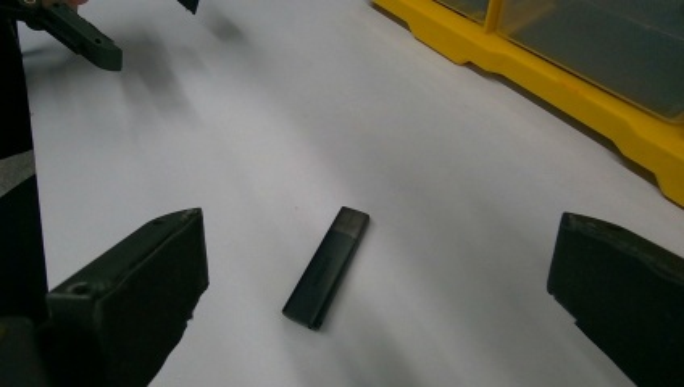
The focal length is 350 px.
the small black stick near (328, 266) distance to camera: 164 millimetres.
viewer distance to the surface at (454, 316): 152 millimetres.
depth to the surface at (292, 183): 208 millimetres.
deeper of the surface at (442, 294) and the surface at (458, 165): The surface at (458, 165).
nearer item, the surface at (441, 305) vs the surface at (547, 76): The surface at (441, 305).
